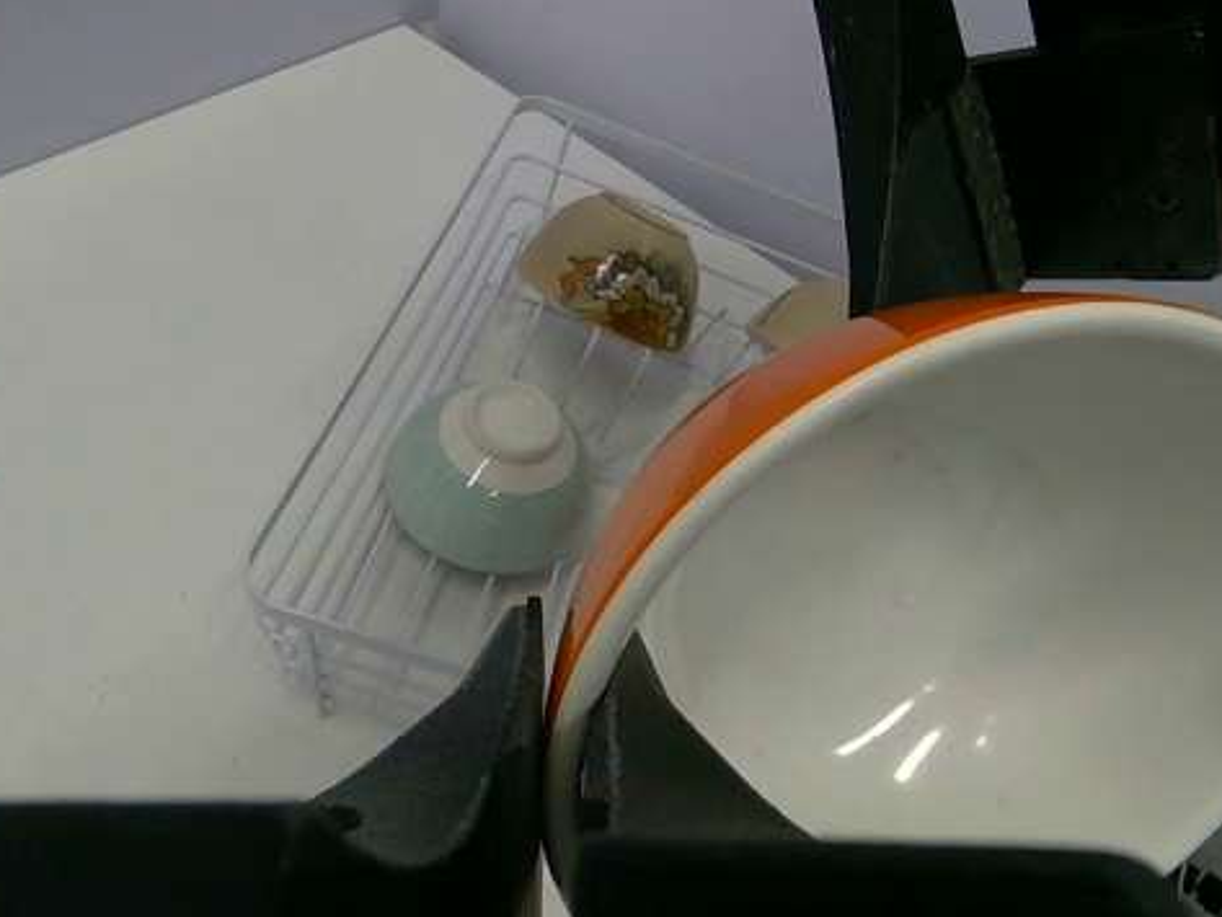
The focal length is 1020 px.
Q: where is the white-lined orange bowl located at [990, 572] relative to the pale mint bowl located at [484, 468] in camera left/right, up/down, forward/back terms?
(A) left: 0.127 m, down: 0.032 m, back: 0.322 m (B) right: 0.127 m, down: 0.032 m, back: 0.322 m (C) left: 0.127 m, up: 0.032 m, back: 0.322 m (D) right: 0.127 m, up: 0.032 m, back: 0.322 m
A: B
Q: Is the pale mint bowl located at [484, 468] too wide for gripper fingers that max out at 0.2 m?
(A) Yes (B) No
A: B
